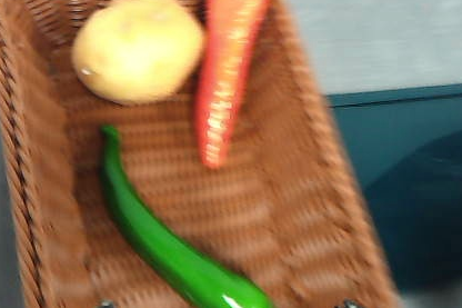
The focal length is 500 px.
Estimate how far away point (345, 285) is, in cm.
31.4
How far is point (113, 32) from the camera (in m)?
0.317
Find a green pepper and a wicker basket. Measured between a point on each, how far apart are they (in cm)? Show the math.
Green pepper: pixel (233, 302), depth ≈ 28.9 cm
Wicker basket: pixel (280, 214), depth ≈ 35.5 cm
Difference in the image plane ≈ 6.2 cm
Depth difference = 35.5 - 28.9 = 6.6 cm
Straight-line distance = √(difference in the image plane² + depth difference²) = √(6.2² + 6.6²) = 9.1 cm
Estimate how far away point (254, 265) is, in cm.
34.6
